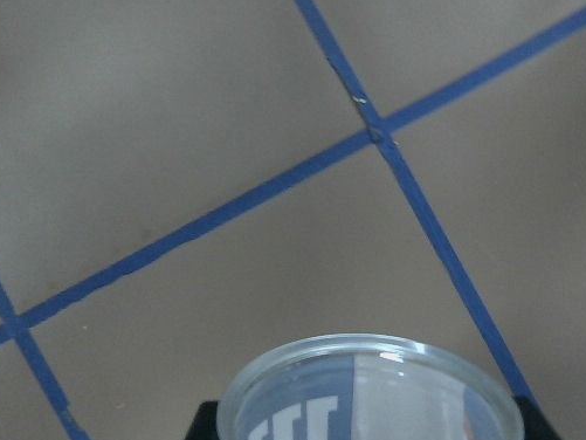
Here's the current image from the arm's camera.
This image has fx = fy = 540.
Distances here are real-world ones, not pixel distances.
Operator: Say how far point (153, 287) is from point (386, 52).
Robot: A string stretched from point (153, 287) to point (386, 52) would measure 19.2 centimetres.
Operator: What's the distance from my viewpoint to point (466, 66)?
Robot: Point (466, 66) is at a depth of 31.4 centimetres.
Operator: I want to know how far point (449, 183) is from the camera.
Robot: Judging by eye, point (449, 183) is 31.3 centimetres from the camera.
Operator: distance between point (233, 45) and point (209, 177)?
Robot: Measured in 3D, the distance from point (233, 45) to point (209, 177) is 7.8 centimetres.
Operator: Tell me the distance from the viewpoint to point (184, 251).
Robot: The z-distance from the camera to point (184, 251) is 31.8 centimetres.
